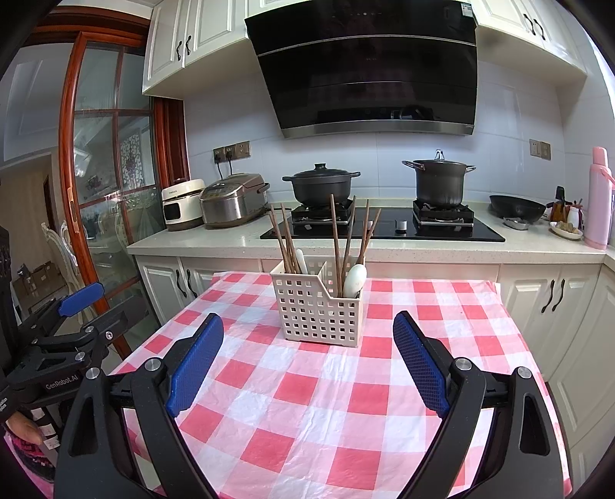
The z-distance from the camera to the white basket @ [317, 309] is 38.3 centimeters.
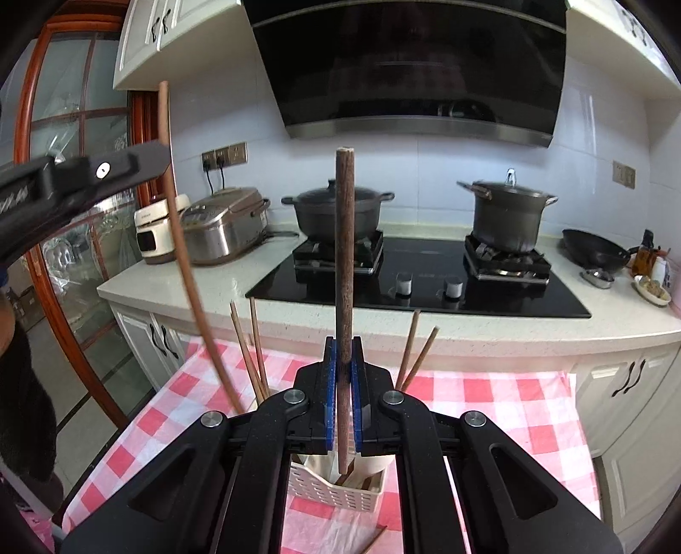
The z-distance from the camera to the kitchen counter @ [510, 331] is 38.8 centimeters.
